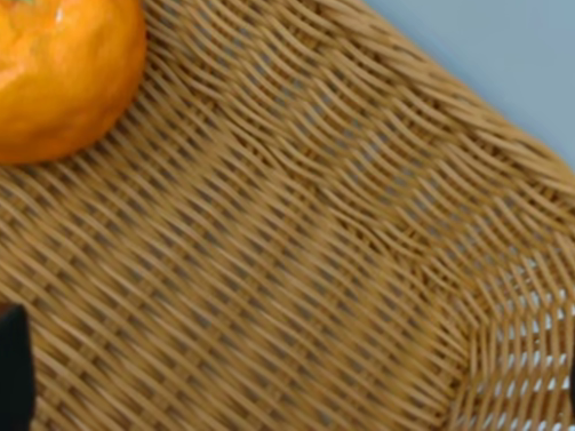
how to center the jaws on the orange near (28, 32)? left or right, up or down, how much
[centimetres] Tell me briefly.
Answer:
Needs 7.2 cm to the left and 3.6 cm up to point at the orange near (28, 32).
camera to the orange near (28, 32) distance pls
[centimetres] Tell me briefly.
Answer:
Somewhere near 18.3 cm.
